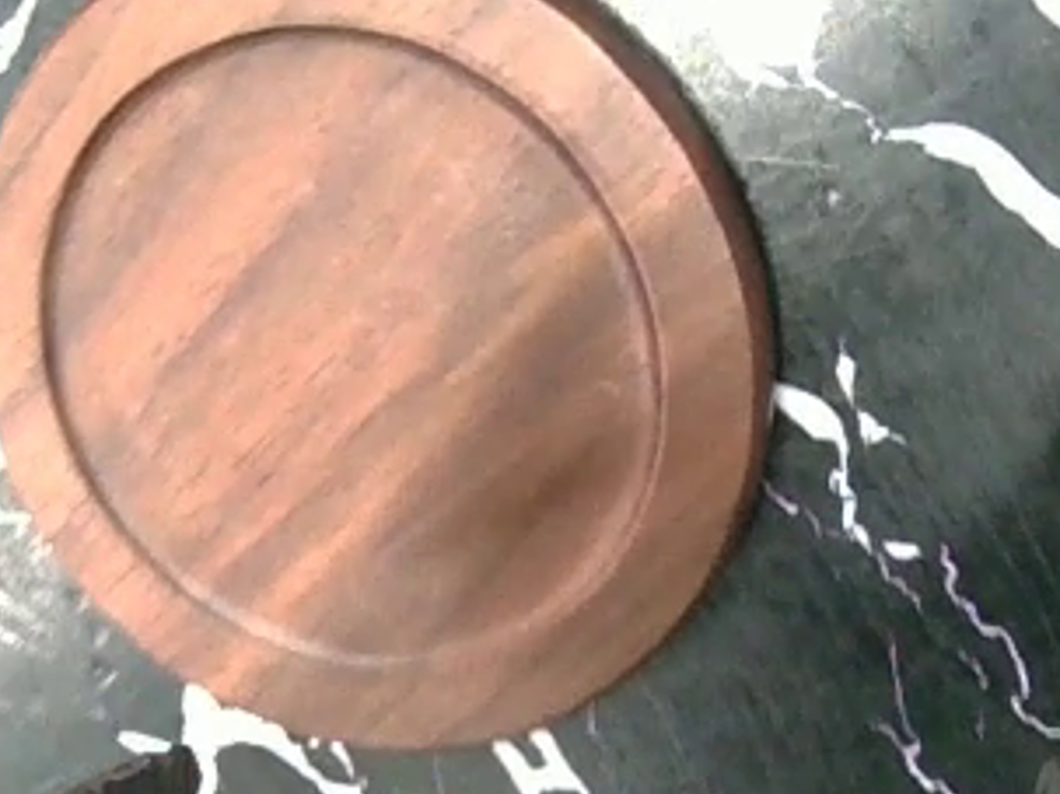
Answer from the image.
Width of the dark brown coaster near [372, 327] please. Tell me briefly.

Maybe 88 mm.

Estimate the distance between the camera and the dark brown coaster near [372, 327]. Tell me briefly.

I'd say 161 mm.

